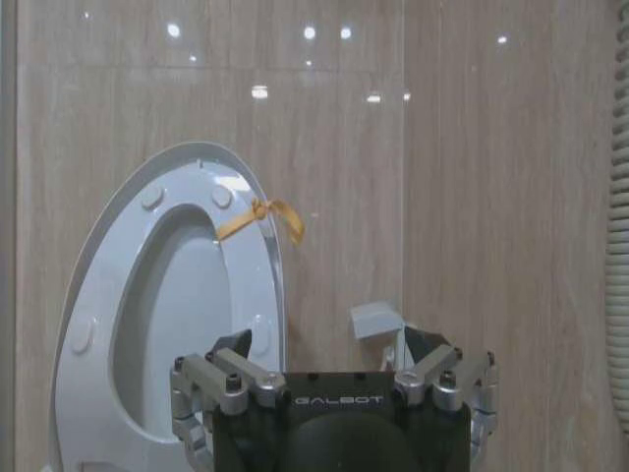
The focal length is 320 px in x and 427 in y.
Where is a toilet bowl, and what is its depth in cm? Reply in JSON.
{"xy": [158, 289], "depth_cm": 59.7}
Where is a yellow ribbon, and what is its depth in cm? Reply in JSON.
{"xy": [260, 208], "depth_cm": 57.2}
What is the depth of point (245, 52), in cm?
86.5
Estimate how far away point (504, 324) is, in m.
0.379
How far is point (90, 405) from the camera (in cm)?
49.6
